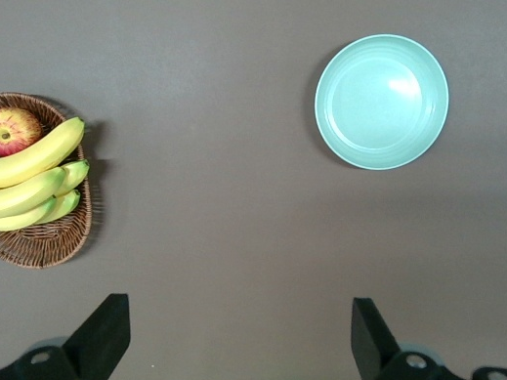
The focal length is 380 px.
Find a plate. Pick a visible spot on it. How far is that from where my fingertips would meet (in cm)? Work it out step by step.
Where the fingertips would meet: pixel (241, 319), depth ~ 16.4 cm
Plate: pixel (382, 93), depth ~ 57.8 cm
Ahead = object depth - fingertip depth = 57.8 - 16.4 = 41.4 cm
Right of the fingertips ~ 19.0 cm
Down from the fingertips ~ -18.9 cm
Distance = sqrt(ahead**2 + right**2 + down**2) = sqrt(41.4**2 + 19.0**2 + (-18.9)**2) = 49.3 cm
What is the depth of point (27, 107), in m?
0.569
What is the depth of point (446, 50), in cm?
56.9
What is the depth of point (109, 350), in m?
0.132
